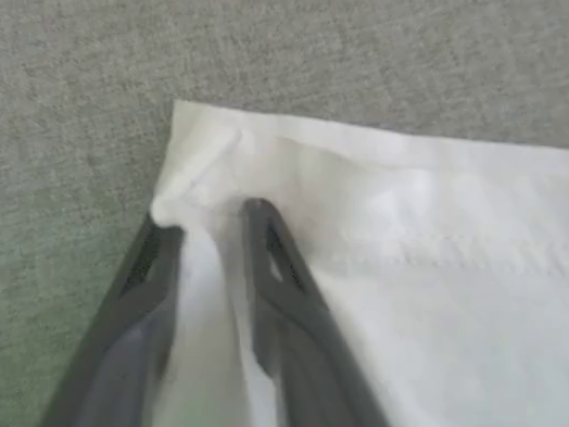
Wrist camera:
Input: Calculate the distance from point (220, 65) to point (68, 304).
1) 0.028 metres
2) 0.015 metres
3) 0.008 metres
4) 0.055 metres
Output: 4
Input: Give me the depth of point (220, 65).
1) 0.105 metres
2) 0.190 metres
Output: 1
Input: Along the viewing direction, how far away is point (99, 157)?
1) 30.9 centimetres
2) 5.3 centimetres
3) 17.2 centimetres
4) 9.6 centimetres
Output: 4
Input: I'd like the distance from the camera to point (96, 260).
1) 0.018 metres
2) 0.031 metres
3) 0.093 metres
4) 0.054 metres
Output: 3
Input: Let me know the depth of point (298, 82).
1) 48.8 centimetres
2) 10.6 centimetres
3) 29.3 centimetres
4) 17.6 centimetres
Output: 2
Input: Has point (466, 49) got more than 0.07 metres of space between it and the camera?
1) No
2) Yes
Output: 2
